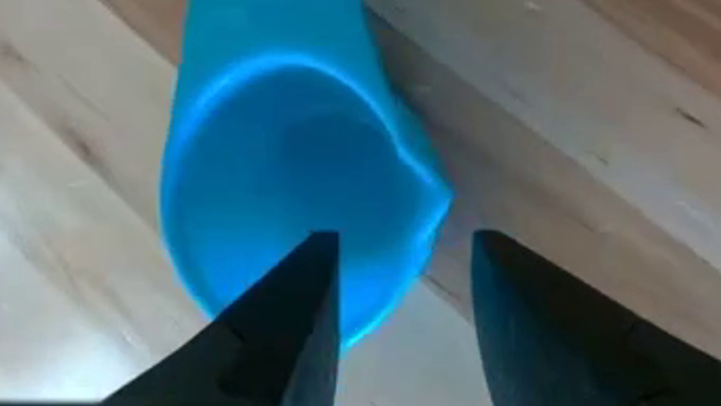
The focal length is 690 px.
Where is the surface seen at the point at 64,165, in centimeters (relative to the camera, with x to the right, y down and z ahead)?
(-8.9, -1.1, 20.5)

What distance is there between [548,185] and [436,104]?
3.0 cm

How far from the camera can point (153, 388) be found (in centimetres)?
6.1

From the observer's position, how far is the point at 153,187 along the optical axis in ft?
0.627

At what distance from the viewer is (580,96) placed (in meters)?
0.138

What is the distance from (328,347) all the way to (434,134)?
3.03 inches

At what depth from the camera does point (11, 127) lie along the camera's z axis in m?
0.212

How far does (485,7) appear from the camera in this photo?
0.142 meters

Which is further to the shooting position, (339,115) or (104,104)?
(104,104)

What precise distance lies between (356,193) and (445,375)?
5.4 centimetres

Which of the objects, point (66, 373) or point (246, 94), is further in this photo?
point (66, 373)

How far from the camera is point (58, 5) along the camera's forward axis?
0.193 m

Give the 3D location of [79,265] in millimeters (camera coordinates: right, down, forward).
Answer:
(-86, 19, 210)

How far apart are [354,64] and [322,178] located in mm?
26

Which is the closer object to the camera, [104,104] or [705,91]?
[705,91]

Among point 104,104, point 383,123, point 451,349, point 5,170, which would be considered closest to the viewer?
point 383,123

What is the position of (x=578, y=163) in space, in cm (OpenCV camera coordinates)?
(4.5, -0.8, 14.1)

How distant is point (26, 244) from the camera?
0.219 m

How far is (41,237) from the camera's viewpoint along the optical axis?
215 mm

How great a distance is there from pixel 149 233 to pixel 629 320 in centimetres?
14.9

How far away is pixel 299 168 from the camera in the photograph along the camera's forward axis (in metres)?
0.137

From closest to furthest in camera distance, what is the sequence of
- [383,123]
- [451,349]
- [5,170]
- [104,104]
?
[383,123] < [451,349] < [104,104] < [5,170]

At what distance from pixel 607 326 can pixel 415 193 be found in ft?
0.198
